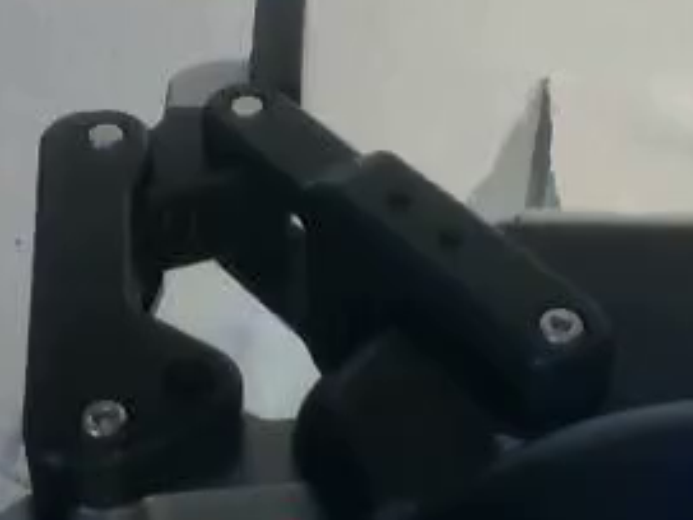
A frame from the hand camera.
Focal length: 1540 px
From the lens, the spot at [8, 281] is about 82.1 cm away.
The direct distance between the spot at [569, 363] and the spot at [289, 365] works out to 73.2 cm.
In this image, the depth of the spot at [617, 44] is roughly 67.6 cm.
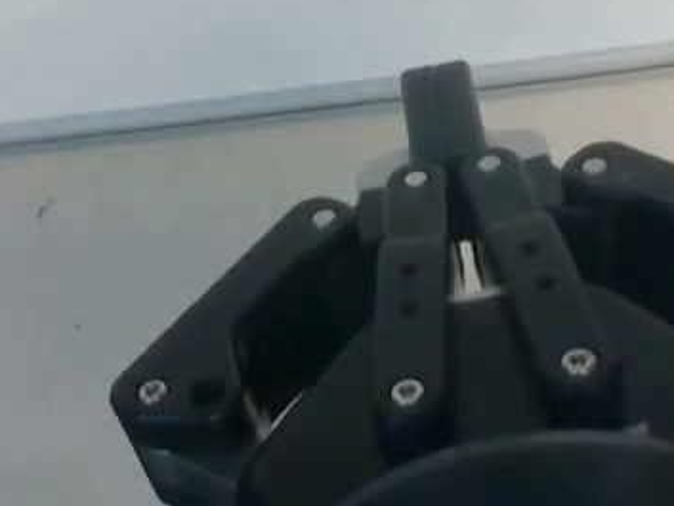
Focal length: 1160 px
From the lens, the spot at [121, 176] is about 53.4 cm away.
The direct distance between the spot at [589, 16] and the spot at [121, 176] works out to 21.8 cm.
In this image, the depth of the spot at [235, 46] is roughly 47.7 cm.
